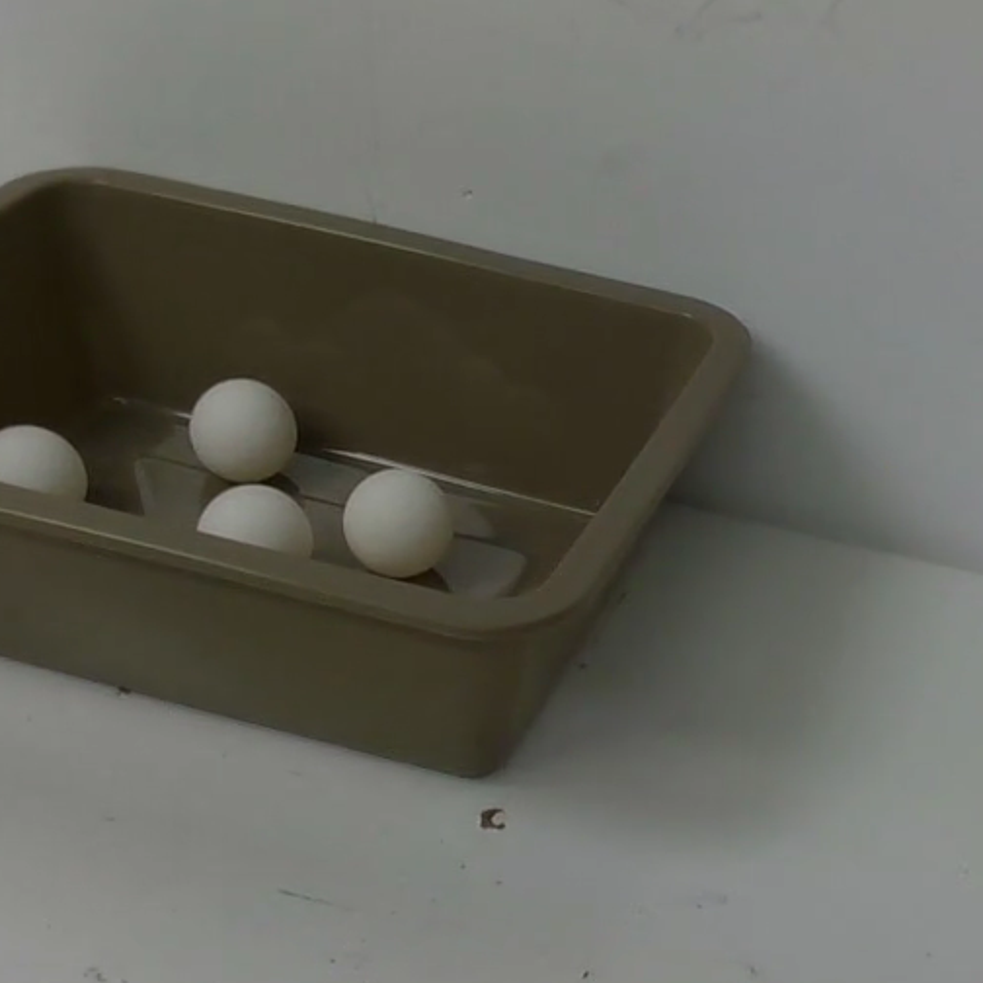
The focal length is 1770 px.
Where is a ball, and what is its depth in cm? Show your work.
Position in the image: (244, 432)
Edges: (194, 406), (291, 455)
Span in pixels = sqrt((291 - 194)^2 + (455 - 406)^2) = 109 px
Actual span: about 4.0 cm
Depth = focal length * actual span / span in pixels = 1770 * 4.0 / 109 = 65.0 cm
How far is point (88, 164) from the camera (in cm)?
71.7
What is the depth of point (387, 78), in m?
0.66
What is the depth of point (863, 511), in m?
0.71
